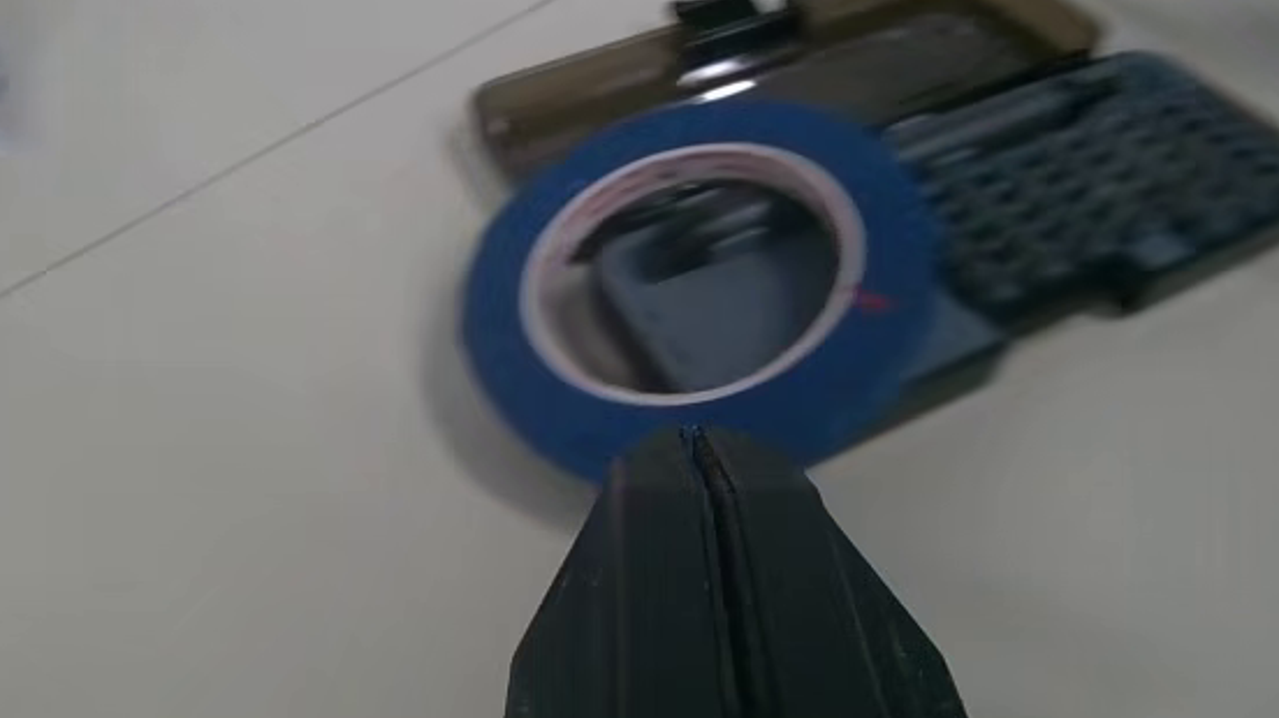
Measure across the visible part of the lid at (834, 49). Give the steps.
True span ~ 21.0 cm
Edges: (479, 119), (1070, 4)
Span in the image = sqrt((1070 - 479)**2 + (119 - 4)**2) = 602 px
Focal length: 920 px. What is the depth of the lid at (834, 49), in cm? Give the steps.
Distance = focal length * true span / span in the image = 920 * 21.0 / 602 = 32.1 cm
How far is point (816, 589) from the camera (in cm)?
6.7
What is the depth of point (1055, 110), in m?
0.263
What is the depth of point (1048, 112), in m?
0.263
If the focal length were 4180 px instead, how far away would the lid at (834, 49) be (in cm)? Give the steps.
Distance = focal length * true span / span in the image = 4180 * 21.0 / 602 = 145.8 cm
